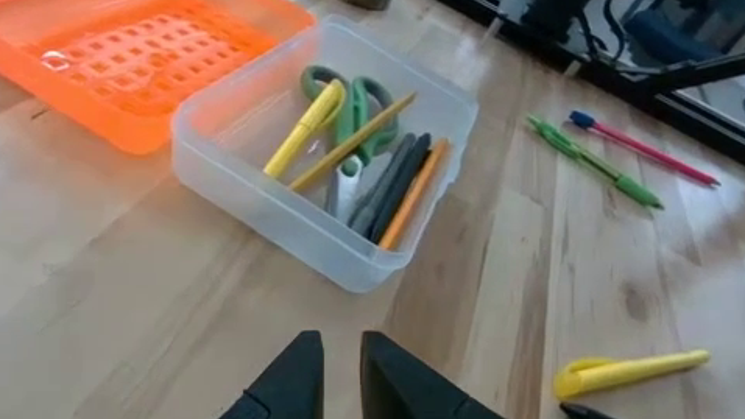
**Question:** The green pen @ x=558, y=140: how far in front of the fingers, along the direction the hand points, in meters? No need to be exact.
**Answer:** around 0.38 meters

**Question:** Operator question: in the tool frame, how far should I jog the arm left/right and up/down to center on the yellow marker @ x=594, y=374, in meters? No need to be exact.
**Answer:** 0.14 meters right / 0.09 meters down

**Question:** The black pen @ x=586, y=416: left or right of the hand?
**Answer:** right

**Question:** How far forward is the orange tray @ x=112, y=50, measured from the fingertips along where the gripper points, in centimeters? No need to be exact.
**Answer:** around 25 centimeters

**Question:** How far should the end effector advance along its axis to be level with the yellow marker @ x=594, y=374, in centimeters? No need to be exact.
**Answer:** around 13 centimeters

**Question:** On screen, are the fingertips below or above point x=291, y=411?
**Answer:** above

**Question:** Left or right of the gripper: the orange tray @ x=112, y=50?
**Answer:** left

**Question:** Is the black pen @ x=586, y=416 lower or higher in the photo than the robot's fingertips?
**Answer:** lower

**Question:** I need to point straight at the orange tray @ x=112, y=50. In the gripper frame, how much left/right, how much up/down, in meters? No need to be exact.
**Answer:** 0.13 meters left / 0.08 meters up

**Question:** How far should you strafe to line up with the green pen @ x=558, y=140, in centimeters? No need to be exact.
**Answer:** 23 centimeters right

